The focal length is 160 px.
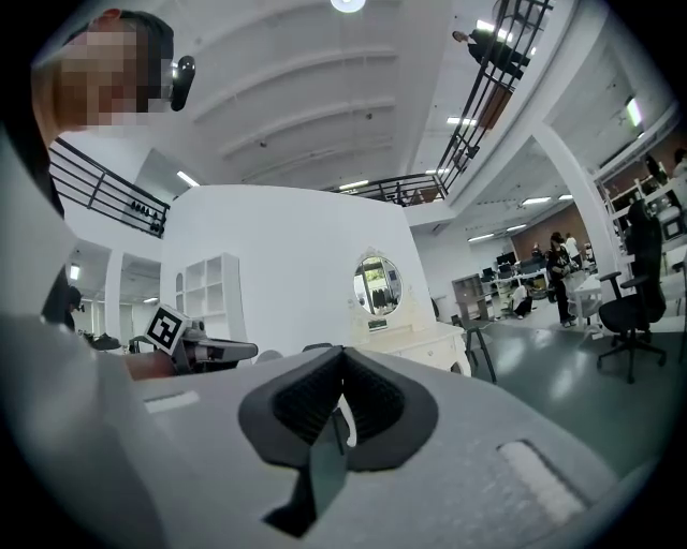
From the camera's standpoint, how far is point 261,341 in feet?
5.107

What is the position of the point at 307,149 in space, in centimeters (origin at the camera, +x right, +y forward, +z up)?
(-111.8, 448.5, 395.6)

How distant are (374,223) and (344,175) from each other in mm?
5258

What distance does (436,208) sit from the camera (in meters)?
3.103

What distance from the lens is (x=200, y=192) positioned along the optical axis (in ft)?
7.146

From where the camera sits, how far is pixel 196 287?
1.500 metres

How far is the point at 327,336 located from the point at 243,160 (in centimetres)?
580.7

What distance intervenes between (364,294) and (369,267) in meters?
0.265

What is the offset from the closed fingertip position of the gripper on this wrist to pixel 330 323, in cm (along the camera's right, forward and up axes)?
(-10.7, 139.5, -44.7)

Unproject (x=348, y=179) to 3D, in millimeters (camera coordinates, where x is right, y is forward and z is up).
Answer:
(245, 5779, 3548)

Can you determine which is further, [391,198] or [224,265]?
[391,198]

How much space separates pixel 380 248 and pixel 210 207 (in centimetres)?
259.6

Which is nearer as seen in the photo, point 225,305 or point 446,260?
point 225,305

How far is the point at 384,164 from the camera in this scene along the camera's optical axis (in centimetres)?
522.9

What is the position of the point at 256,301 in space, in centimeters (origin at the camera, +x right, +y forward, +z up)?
(-94.9, 165.1, -34.1)

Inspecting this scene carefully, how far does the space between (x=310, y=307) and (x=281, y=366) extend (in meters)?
1.536

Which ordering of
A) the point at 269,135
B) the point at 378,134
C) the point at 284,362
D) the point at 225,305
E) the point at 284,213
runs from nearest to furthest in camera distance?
the point at 284,362
the point at 225,305
the point at 284,213
the point at 269,135
the point at 378,134

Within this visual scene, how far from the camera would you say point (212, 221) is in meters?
1.966

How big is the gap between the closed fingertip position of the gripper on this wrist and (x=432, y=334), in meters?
1.260

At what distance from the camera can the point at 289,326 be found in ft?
5.091

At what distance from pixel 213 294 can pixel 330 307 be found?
128.0 centimetres

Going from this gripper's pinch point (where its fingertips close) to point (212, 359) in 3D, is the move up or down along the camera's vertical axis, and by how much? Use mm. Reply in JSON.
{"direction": "down", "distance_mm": 89}

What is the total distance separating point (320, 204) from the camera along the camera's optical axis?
175.1 centimetres

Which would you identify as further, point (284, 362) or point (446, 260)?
point (446, 260)

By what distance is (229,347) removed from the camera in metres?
0.217

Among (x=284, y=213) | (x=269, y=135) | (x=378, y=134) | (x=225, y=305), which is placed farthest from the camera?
(x=378, y=134)

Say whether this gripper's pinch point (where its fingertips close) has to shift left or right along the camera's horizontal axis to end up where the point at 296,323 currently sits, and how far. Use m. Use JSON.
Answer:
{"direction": "left", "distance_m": 0.446}
